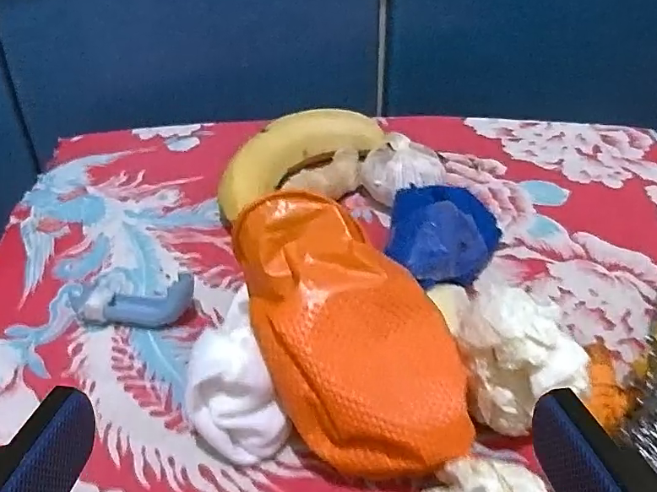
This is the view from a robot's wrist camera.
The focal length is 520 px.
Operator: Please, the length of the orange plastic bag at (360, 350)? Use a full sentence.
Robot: In the real world, the longest dimension of the orange plastic bag at (360, 350) is about 0.121 metres.
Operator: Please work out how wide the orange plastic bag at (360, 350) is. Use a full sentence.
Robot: The width across the orange plastic bag at (360, 350) works out to 0.067 metres.
